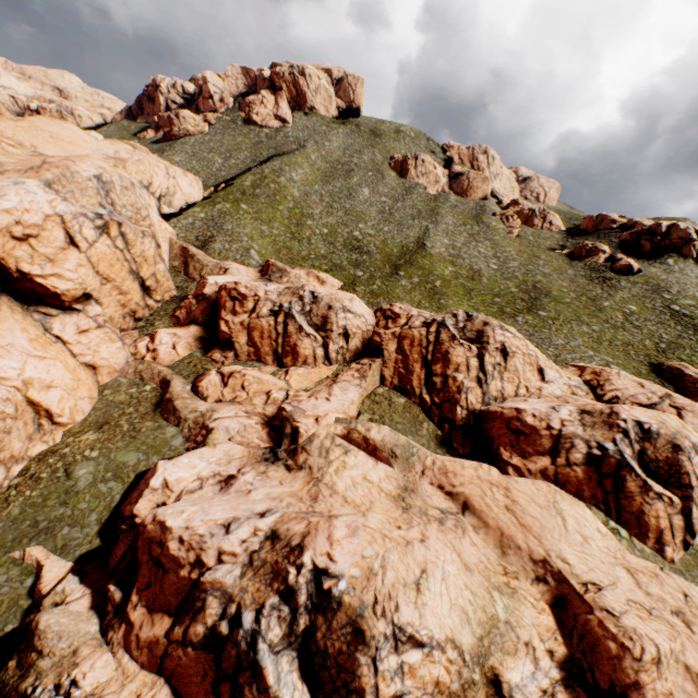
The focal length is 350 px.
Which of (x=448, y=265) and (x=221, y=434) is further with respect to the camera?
(x=448, y=265)

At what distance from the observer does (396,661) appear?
45.2 feet

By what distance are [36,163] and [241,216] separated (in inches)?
1072

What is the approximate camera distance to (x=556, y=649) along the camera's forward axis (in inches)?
677

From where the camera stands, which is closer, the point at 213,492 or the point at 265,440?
the point at 213,492

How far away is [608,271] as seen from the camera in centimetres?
5862

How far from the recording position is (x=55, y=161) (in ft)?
112

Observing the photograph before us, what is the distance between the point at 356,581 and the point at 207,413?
19200 millimetres

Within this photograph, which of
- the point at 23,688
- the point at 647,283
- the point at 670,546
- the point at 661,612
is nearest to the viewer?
the point at 23,688

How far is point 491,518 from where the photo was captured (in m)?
22.7

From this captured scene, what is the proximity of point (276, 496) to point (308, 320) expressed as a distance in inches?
799

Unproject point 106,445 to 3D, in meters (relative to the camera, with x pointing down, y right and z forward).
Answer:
(7.47, -18.77, 27.00)

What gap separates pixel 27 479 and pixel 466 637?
29.1 m

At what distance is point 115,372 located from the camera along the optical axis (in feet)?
110

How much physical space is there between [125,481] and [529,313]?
49.6 meters

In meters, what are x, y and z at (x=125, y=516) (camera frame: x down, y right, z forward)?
(10.13, -13.49, 21.11)

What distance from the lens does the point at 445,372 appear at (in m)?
33.0

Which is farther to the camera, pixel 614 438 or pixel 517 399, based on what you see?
pixel 517 399

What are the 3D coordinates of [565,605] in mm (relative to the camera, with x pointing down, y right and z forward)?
(13615, 11476, 18500)

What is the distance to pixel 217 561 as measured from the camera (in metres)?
16.8

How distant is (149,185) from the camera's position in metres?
51.2

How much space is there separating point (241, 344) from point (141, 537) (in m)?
20.9

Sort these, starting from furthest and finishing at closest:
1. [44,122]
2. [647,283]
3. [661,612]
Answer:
1. [647,283]
2. [44,122]
3. [661,612]
